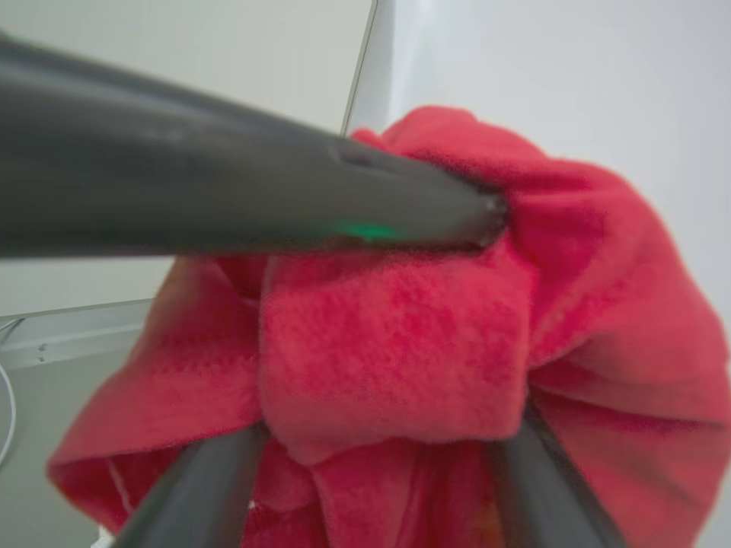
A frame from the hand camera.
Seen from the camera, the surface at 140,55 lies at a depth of 521 mm.
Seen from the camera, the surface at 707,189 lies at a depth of 445 mm.
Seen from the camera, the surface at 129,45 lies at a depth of 509 mm.
